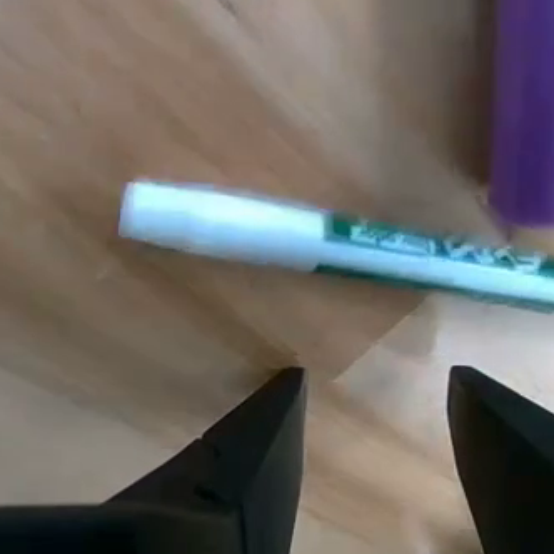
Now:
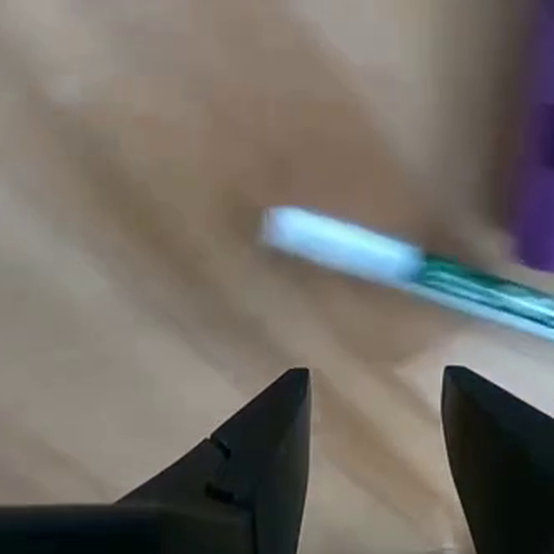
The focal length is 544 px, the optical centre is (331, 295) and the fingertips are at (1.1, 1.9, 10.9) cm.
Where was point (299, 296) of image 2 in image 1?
[182, 301]
